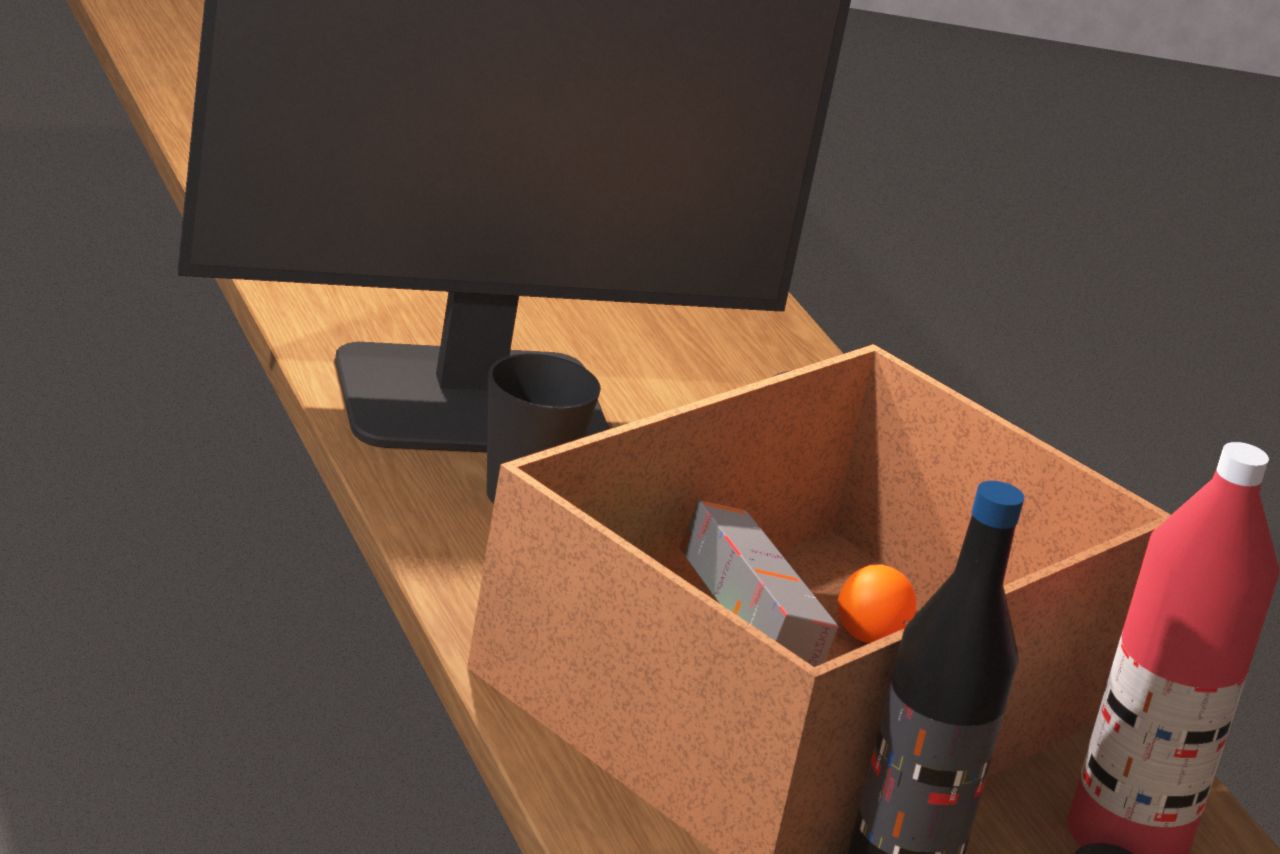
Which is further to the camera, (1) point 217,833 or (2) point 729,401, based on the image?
(1) point 217,833

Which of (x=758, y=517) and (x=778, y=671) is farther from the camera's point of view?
(x=758, y=517)

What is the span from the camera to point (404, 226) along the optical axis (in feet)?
7.524

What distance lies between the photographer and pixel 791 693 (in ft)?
5.929

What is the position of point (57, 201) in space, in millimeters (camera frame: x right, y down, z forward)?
(-863, -334, 4188)

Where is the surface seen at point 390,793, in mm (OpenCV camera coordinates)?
(-269, 395, 3044)

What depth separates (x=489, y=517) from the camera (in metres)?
2.232

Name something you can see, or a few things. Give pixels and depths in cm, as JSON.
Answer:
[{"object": "monitor", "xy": [503, 168], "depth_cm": 228.5}]

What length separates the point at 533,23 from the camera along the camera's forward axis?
2.228 m

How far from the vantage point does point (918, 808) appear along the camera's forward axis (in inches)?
72.27

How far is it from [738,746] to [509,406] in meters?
0.439

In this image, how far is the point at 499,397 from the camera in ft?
7.206

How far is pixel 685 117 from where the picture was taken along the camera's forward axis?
2.296 meters

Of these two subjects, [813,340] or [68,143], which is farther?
[68,143]

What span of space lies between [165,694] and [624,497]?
1209 millimetres

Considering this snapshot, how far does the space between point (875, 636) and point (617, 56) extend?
510 mm

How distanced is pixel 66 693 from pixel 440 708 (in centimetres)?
41.6

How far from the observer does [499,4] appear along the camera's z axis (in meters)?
2.214
